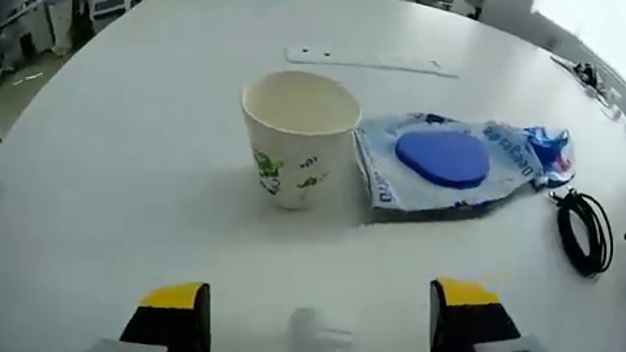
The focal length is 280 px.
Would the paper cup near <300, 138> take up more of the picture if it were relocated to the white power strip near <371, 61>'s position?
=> No.
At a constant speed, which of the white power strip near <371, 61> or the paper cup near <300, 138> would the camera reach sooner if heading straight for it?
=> The paper cup.
